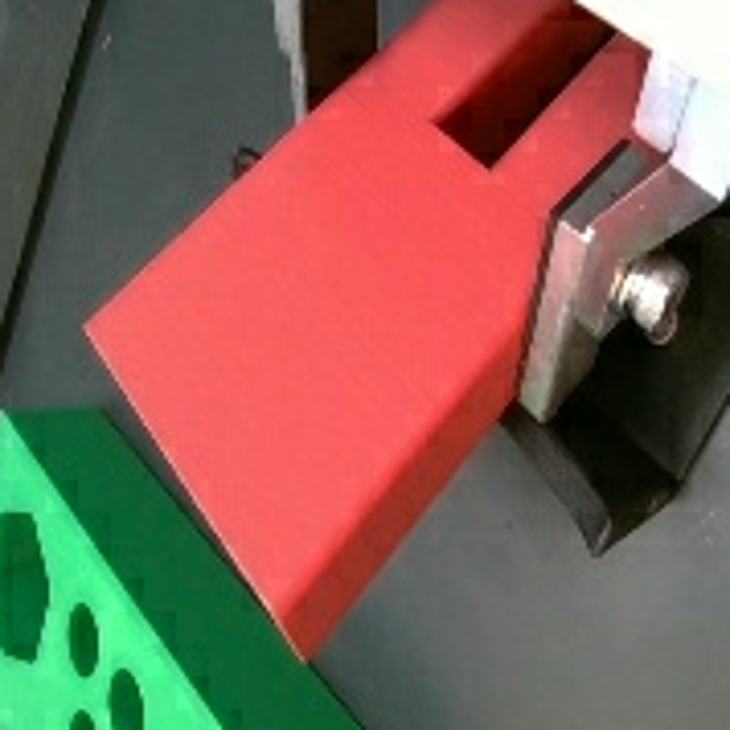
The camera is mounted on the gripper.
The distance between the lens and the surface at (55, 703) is 26.6 cm.
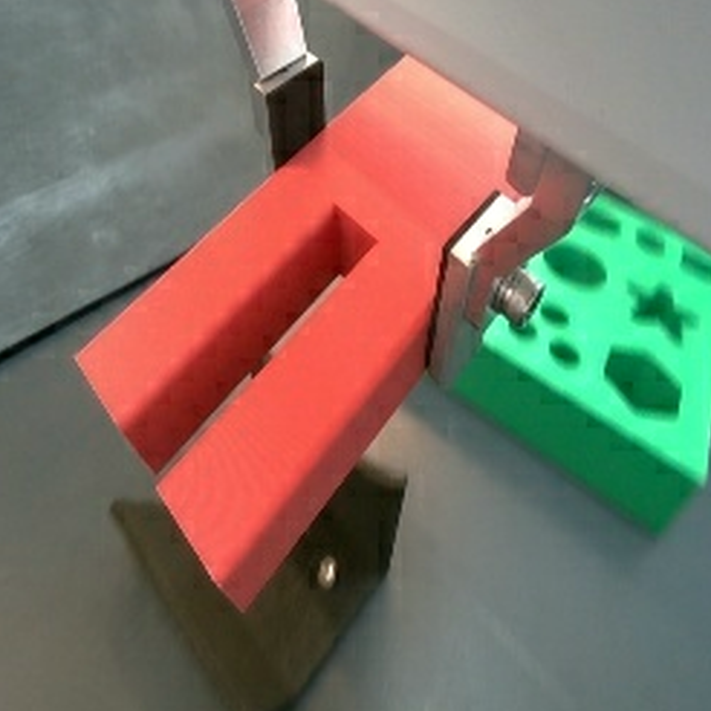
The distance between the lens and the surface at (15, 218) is 34.9 cm.
